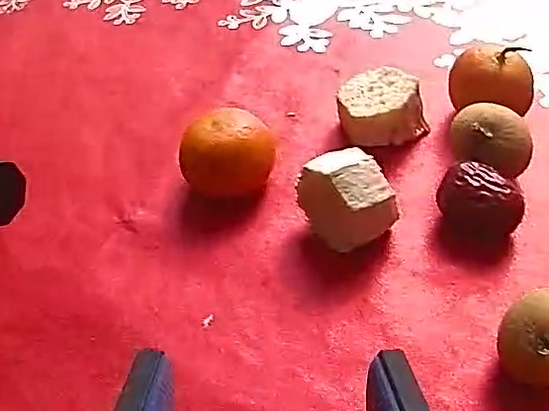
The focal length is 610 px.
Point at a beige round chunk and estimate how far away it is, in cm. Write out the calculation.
Location: (379, 104)
Edge pixels: (339, 116), (421, 99)
Size in the image = √((421 − 339)² + (116 − 99)²) = 84 px
True size ≈ 2.9 cm
Depth = focal length × true size ÷ size in the image = 610 × 2.9 ÷ 84 = 21.1 cm
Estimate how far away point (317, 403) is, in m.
0.155
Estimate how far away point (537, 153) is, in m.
0.204
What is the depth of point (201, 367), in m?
0.167
